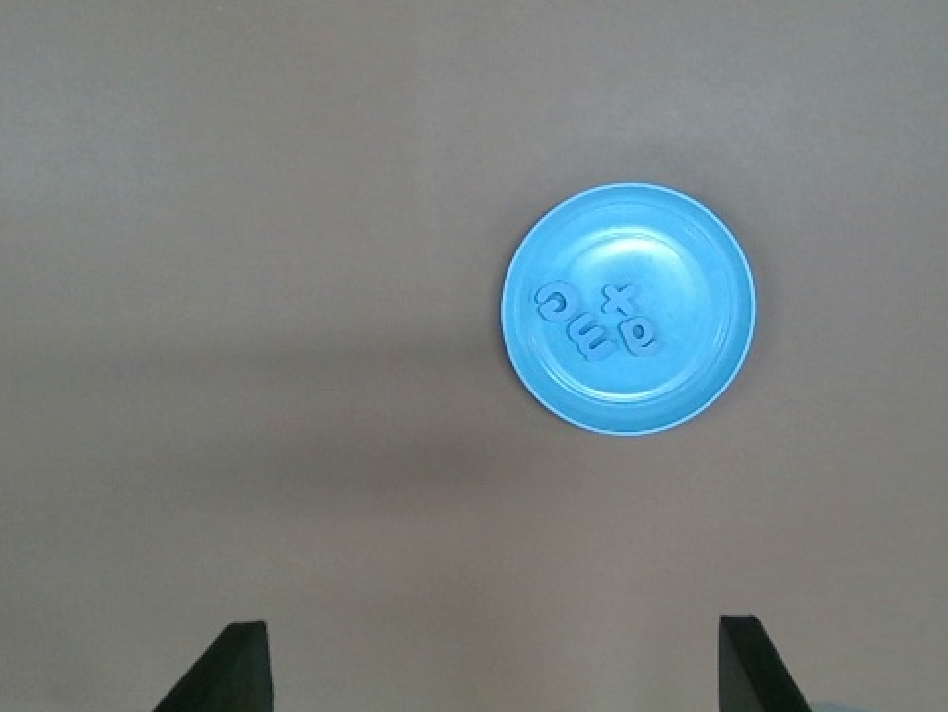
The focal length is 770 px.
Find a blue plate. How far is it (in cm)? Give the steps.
Position in the image: (629, 286)
Edge pixels: (501, 309), (753, 309)
Apparent span = 753 − 501 = 252 px
True span ≈ 19.6 cm
Distance from the camera = focal length × true span / apparent span = 770 × 19.6 / 252 = 59.9 cm
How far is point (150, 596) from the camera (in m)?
0.670
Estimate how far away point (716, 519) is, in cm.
64.5
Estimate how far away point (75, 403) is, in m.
0.641
